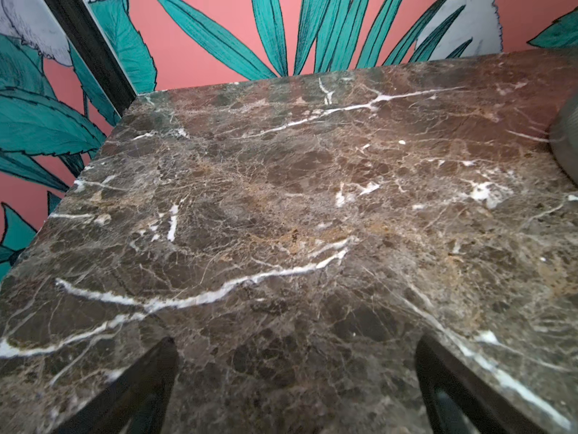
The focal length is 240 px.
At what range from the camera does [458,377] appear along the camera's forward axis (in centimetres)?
7.2

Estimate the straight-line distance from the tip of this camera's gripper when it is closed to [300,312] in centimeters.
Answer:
6.6

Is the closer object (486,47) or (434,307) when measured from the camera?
(434,307)

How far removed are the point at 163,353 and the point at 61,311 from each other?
153mm

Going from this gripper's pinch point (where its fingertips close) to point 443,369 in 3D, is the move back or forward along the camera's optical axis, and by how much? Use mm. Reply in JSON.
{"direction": "back", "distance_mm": 17}

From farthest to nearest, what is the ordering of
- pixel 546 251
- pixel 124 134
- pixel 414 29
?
pixel 414 29
pixel 124 134
pixel 546 251

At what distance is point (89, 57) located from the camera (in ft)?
1.16

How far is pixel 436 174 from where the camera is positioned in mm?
216

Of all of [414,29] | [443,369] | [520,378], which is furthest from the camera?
[414,29]

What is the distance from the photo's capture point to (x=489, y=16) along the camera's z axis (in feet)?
1.11

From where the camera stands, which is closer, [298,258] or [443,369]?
[443,369]

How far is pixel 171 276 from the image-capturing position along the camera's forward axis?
18.7 centimetres

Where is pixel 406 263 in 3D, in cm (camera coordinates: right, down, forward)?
(8.3, 3.0, 17.2)

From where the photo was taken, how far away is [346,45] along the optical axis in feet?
1.20

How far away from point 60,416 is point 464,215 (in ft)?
0.95

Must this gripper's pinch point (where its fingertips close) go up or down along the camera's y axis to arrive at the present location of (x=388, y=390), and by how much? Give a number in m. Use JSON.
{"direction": "down", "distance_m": 0.039}

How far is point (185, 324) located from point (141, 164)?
190 mm

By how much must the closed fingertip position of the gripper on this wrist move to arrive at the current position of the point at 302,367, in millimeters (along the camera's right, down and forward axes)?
(6, 33, 47)

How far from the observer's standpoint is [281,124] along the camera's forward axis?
11.38 inches

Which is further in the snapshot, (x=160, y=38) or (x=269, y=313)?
(x=160, y=38)

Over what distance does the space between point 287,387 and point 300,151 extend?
0.636 feet

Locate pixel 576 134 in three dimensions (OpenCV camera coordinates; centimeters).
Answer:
(23.3, -6.2, 18.9)

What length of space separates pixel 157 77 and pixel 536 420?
1.744 ft

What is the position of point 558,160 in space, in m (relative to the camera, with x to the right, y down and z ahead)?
(0.235, -0.046, 0.205)

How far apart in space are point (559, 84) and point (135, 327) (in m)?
0.48

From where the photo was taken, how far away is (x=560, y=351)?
13.2 cm

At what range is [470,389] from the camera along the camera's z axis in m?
0.07
